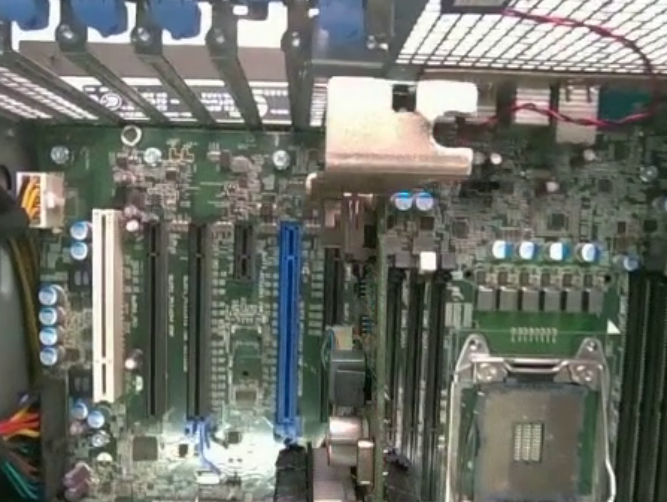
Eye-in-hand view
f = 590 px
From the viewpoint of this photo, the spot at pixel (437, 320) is 272 mm away.
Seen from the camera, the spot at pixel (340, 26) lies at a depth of 151 mm.
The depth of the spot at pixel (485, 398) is 274 mm.
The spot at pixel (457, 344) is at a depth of 276 mm.
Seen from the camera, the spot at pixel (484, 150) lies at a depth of 273 mm.
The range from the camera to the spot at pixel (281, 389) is 264 mm.
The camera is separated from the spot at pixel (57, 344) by 263 mm.
